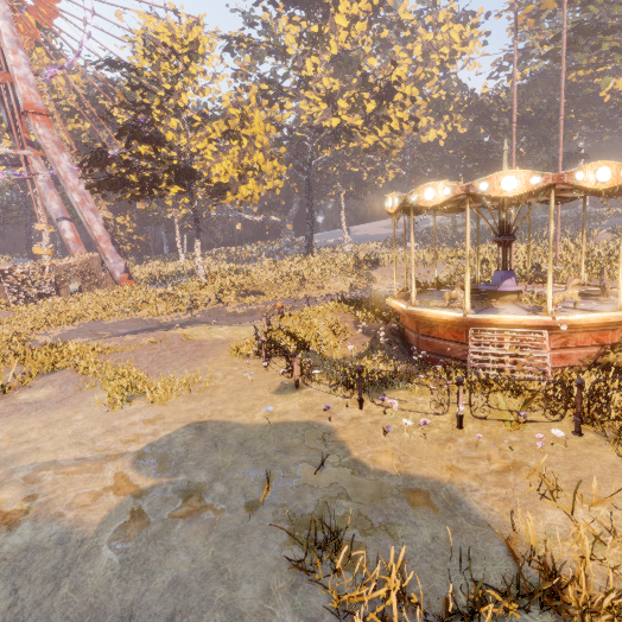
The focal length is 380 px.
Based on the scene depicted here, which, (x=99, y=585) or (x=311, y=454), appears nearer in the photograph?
(x=99, y=585)

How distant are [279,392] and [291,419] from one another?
151 cm

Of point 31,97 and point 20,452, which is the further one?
point 31,97

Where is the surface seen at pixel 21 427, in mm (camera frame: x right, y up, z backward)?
(-6567, -2645, -8316)

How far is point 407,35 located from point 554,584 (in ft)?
217

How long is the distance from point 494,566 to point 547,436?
3.57 metres

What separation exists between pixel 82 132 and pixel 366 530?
2719 inches

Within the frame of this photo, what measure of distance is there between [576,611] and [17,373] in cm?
1477

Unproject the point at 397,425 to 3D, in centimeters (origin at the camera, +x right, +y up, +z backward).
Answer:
(169, -227, -780)

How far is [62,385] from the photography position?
10779 millimetres

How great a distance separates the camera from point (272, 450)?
7.17 m

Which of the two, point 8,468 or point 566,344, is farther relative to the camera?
point 566,344

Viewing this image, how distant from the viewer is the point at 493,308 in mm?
12421

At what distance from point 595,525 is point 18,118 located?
41505 mm

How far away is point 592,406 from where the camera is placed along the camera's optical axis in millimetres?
7287

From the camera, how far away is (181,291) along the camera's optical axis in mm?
28476

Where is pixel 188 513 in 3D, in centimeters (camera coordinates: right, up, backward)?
(-182, -296, -559)

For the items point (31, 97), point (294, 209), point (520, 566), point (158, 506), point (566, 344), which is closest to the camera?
point (520, 566)

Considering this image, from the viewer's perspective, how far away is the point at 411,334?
531 inches

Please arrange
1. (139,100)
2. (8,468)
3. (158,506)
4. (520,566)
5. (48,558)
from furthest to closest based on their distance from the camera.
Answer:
(139,100) > (8,468) > (158,506) > (48,558) > (520,566)

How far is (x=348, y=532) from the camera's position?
5160 millimetres

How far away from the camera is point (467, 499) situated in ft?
18.8

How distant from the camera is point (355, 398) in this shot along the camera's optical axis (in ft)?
27.5
